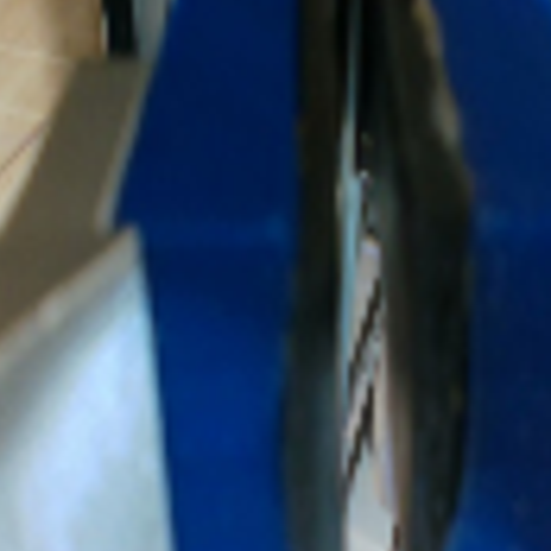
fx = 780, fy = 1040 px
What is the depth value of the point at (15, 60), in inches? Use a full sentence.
The point at (15, 60) has a depth from the camera of 8.5 in.

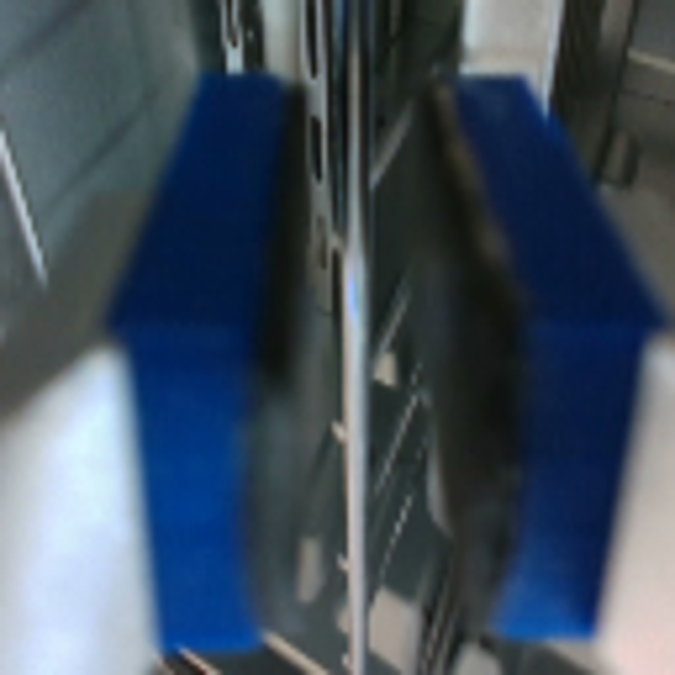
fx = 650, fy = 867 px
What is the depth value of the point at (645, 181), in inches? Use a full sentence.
The point at (645, 181) has a depth from the camera of 9.3 in.

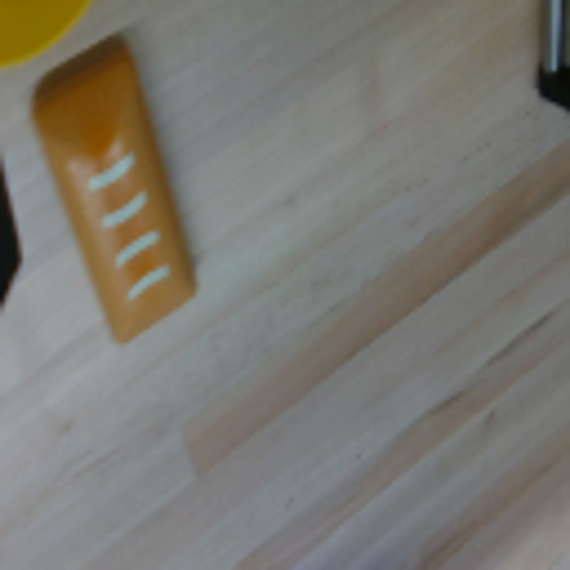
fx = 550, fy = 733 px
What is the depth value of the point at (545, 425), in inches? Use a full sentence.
The point at (545, 425) has a depth from the camera of 19.1 in.

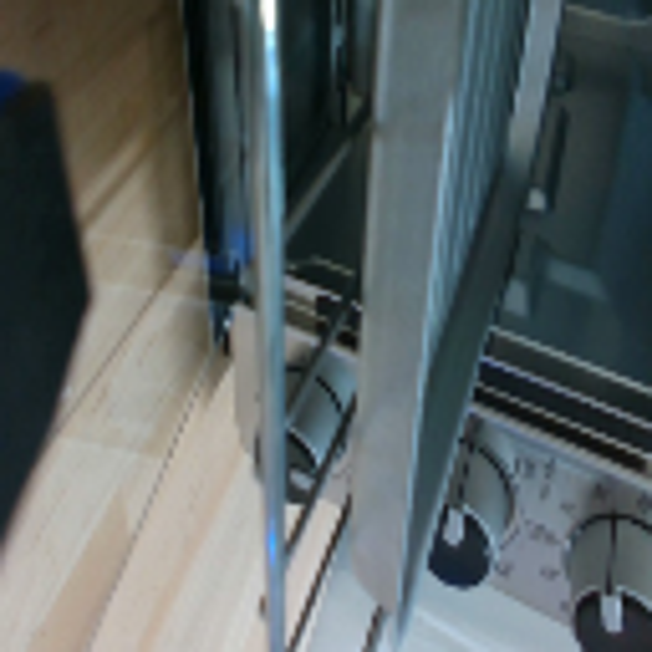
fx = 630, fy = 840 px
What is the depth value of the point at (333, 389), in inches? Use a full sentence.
The point at (333, 389) has a depth from the camera of 9.9 in.

